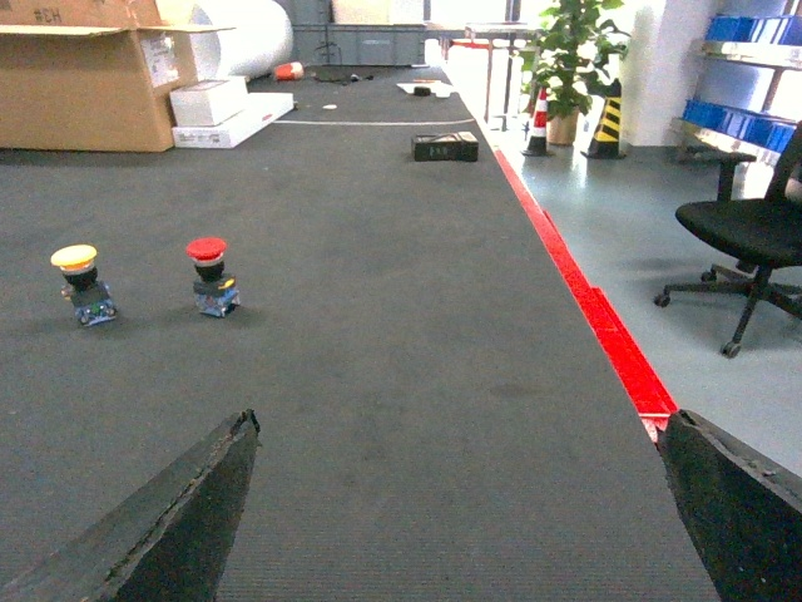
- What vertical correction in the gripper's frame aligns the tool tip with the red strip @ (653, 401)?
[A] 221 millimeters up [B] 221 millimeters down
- [B]
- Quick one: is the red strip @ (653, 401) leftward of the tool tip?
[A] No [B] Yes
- [A]
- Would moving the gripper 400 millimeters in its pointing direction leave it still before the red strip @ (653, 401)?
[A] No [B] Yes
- [A]
